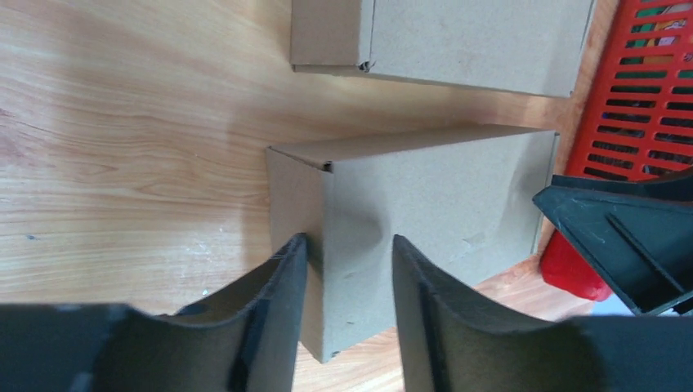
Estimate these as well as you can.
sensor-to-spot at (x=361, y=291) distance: 0.153 metres
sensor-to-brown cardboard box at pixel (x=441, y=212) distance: 0.173 metres
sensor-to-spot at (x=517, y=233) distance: 0.228 metres
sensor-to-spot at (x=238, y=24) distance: 0.144 metres
